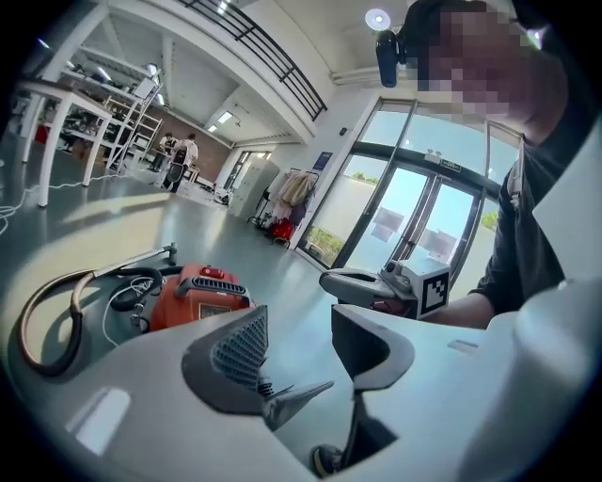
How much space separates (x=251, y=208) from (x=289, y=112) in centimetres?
232.0

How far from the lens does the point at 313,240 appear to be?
110.51 inches

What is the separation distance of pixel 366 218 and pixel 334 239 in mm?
671

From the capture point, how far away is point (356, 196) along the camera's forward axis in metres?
2.473

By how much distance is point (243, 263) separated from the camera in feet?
4.413

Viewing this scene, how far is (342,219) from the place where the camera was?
2529 millimetres

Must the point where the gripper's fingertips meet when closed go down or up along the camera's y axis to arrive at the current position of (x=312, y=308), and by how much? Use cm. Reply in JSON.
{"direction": "down", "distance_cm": 62.3}

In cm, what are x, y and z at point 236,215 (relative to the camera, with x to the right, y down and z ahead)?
(-156.6, -56.4, 329.3)

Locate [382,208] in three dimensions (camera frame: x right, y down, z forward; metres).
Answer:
(1.354, -0.488, 2.132)

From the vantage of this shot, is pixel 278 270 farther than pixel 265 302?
Yes

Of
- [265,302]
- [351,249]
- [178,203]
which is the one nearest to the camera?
[265,302]

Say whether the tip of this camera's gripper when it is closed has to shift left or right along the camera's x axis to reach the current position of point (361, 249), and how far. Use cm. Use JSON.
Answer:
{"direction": "right", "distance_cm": 99.6}

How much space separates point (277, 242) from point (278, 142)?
3.122 m

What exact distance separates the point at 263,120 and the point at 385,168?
134.34 inches

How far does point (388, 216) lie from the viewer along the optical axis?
205.9cm

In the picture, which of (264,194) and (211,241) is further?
(264,194)

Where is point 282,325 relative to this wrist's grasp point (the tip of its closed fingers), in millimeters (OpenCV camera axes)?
(-131, 551, 778)

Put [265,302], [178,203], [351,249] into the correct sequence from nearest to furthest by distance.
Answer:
[265,302] < [178,203] < [351,249]

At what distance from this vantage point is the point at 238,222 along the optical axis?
2666 millimetres

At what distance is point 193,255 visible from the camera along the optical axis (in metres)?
0.937

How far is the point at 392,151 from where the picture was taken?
2116mm

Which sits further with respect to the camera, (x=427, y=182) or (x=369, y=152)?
(x=369, y=152)

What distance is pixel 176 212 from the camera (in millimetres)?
1362

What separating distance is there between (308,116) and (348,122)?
2.997 feet

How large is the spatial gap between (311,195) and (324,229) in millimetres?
703

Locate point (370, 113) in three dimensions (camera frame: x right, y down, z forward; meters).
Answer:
(1.628, -2.914, 2.479)

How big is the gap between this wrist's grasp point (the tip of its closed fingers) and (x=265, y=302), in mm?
1032
